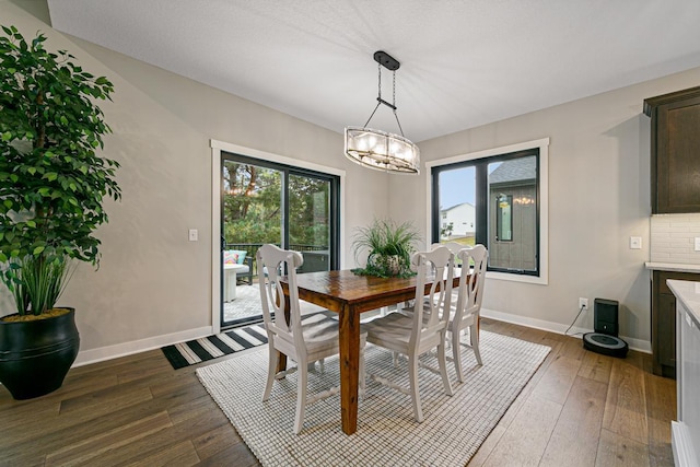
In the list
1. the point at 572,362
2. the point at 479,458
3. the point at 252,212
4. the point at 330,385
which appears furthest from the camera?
the point at 252,212

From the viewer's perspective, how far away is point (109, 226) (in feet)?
8.20

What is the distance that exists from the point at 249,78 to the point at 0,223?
7.39 feet

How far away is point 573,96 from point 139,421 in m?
4.91

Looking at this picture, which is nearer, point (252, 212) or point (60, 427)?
point (60, 427)

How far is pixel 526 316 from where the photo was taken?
3633 millimetres

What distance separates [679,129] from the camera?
2.44m

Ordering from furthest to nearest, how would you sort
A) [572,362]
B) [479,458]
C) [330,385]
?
[572,362]
[330,385]
[479,458]

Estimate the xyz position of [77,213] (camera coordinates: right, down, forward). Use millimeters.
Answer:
(-1864, -135, 1938)

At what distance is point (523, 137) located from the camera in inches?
145

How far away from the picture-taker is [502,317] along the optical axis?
3826mm

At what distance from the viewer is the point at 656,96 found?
2.55 metres

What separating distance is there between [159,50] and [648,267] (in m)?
4.71

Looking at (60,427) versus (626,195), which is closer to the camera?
(60,427)

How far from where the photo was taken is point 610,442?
1.60m

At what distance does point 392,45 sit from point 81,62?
264cm

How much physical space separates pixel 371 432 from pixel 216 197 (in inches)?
106

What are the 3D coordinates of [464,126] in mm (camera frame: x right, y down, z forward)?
(1670, -1567, 4145)

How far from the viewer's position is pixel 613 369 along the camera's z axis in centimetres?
246

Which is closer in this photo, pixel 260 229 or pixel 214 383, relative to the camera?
pixel 214 383

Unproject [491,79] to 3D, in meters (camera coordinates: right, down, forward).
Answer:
(1.46, -1.59, 2.93)

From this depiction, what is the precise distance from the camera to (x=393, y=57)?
2.57 metres

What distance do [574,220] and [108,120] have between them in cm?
487
